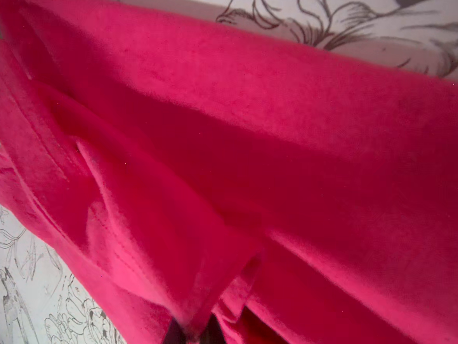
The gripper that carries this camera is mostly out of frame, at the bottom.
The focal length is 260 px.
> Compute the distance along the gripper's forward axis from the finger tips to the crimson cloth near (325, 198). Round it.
0.02 m
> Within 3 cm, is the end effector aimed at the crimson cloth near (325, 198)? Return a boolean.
false
